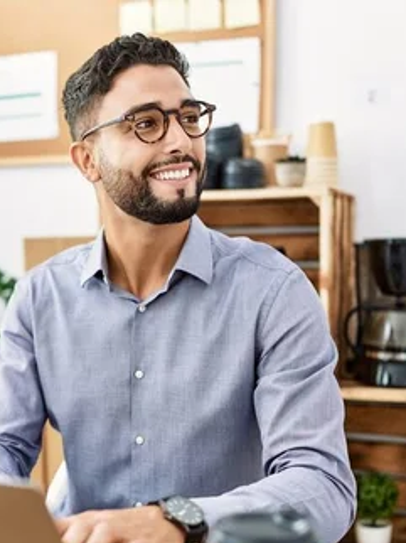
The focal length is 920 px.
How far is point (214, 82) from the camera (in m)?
2.68
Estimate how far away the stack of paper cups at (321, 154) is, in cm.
236.7
